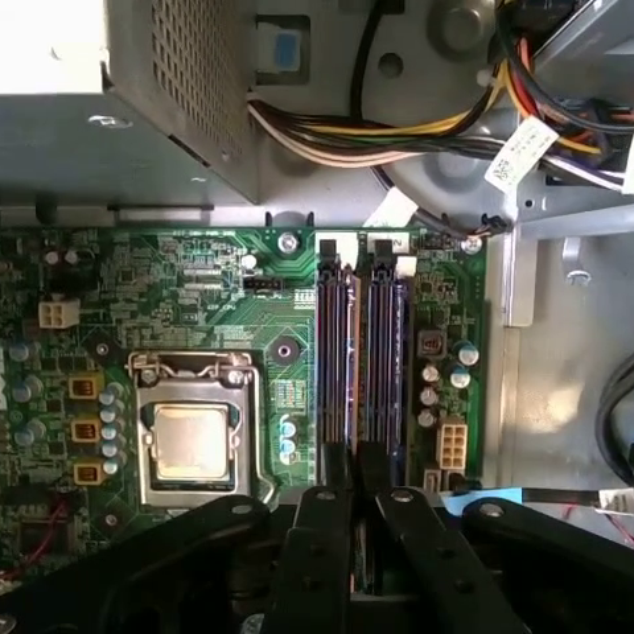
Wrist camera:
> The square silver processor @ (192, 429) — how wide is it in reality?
3.0 cm, roughly.
